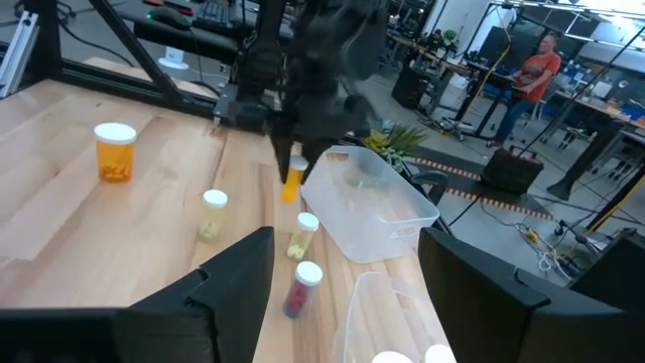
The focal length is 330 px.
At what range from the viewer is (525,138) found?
4387mm

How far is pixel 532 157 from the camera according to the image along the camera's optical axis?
343.1cm

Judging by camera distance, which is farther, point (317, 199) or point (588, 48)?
point (588, 48)

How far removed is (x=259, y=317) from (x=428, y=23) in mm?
5139

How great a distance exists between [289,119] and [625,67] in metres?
5.002

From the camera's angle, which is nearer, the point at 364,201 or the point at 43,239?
the point at 43,239

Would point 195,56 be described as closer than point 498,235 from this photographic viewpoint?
Yes

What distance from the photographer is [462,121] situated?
4651 millimetres

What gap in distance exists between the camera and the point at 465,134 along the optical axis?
183.46 inches

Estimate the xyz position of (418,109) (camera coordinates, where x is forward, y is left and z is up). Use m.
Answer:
(4.921, -1.473, 1.113)

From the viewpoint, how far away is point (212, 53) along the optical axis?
98.4 centimetres

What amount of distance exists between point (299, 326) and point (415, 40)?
4985 millimetres

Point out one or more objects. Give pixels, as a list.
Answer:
- clear plastic bin (373, 206)

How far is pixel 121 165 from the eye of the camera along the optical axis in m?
0.414

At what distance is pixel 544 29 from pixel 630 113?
1.378 m

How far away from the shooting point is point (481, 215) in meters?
2.962

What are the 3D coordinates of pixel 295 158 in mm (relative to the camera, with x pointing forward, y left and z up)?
(429, 34, 32)

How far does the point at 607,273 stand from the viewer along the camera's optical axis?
179.6 cm
